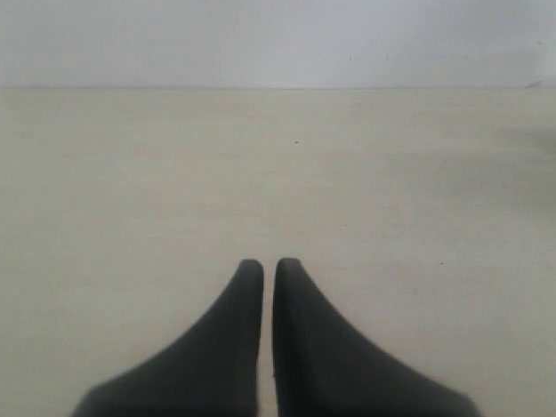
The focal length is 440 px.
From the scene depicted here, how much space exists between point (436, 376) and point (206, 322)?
242mm

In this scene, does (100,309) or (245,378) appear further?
(100,309)

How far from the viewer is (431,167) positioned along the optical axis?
474 mm

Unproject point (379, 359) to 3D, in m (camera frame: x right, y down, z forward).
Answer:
(0.016, 0.024, 0.071)

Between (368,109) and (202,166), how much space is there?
0.831 ft

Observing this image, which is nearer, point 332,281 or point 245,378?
point 245,378

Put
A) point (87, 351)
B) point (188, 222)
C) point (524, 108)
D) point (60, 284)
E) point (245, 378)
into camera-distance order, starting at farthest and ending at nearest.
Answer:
point (524, 108), point (188, 222), point (60, 284), point (87, 351), point (245, 378)

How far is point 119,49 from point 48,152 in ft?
0.69

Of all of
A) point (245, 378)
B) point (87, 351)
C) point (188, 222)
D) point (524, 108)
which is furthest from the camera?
point (524, 108)

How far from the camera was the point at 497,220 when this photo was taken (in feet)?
1.31

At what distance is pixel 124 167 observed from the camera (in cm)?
48.9

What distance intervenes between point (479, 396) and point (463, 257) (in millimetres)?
122

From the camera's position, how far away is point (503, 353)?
29.1 centimetres

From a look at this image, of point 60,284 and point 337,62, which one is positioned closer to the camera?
point 60,284

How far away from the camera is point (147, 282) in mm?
349

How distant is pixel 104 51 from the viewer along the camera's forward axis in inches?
25.21

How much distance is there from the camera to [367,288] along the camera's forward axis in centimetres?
33.7

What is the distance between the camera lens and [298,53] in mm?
648

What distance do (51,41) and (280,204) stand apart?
18.09 inches

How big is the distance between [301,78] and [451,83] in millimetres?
232

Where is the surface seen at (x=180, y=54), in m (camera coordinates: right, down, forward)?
(-0.146, -0.229, 0.645)

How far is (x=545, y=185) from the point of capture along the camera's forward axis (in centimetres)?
44.0

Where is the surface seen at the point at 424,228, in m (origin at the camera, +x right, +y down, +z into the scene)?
(0.130, 0.018, 0.392)
